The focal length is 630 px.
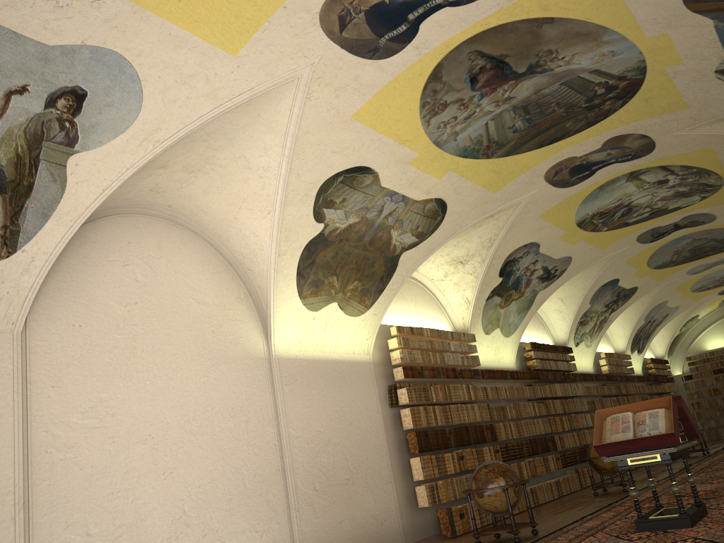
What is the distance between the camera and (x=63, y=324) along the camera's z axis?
9065 millimetres

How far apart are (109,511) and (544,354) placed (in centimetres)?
1617

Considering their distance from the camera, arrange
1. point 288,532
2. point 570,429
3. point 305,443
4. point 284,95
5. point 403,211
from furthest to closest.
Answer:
point 570,429 → point 403,211 → point 305,443 → point 288,532 → point 284,95

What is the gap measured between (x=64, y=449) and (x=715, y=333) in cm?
3752

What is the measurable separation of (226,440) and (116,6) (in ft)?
22.4

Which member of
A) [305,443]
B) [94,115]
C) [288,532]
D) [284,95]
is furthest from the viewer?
[305,443]

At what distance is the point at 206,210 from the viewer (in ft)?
36.9

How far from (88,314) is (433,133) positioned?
262 inches

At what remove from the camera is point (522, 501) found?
1602 cm

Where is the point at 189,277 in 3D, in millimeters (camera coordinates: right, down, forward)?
(-3066, -116, 11164)

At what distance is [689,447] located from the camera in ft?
106

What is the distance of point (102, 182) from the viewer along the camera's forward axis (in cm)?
871

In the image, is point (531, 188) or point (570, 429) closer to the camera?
point (531, 188)

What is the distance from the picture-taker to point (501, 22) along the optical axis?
29.9 ft

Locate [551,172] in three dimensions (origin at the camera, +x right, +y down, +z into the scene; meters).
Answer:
(4.38, -2.56, 14.46)

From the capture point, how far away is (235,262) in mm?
12068

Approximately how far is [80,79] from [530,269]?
14.2 meters

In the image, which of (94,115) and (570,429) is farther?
(570,429)

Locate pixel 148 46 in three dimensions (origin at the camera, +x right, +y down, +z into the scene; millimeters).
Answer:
(-2643, -2937, 7745)

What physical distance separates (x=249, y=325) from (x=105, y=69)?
555cm

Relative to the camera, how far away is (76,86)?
7697 millimetres

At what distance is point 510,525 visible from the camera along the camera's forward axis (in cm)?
1170
